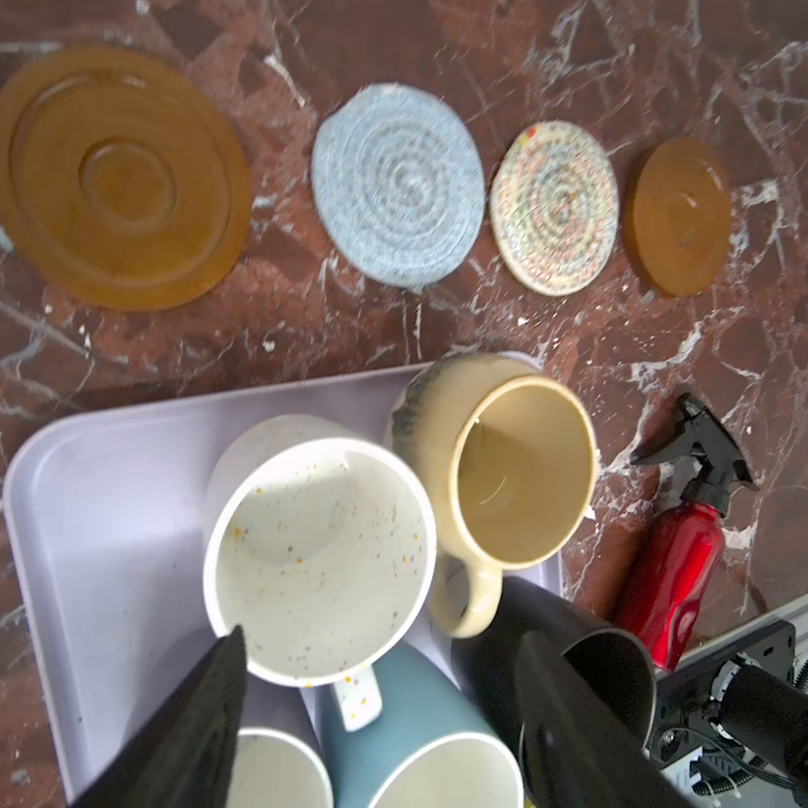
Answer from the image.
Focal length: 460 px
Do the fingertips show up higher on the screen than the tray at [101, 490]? No.
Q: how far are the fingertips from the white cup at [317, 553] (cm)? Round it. It measures 17 cm.
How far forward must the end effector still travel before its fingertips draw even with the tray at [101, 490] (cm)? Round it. It's 12 cm.
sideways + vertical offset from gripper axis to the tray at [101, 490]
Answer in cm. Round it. In the gripper's frame, pointing the fingers straight at the tray at [101, 490] calls for a shift of 14 cm to the left and 5 cm down.
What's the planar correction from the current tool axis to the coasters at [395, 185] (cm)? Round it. Aligning the claw with the coasters at [395, 185] in gripper coordinates takes 1 cm to the right and 7 cm up.
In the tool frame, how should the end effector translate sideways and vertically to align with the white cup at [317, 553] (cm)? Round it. The gripper should go 3 cm to the left and 10 cm down.
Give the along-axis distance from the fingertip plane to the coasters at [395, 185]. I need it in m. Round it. 0.23 m or so.
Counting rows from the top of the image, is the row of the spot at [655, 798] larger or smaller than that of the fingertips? The row number is larger for the spot at [655, 798].
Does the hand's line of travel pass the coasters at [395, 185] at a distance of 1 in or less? No
